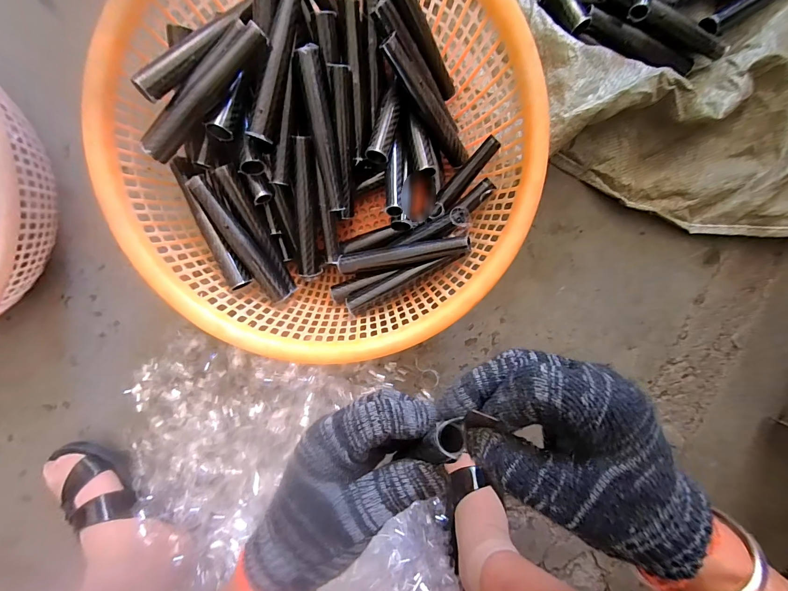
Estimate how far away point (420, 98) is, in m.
0.361
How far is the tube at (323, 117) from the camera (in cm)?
35.4
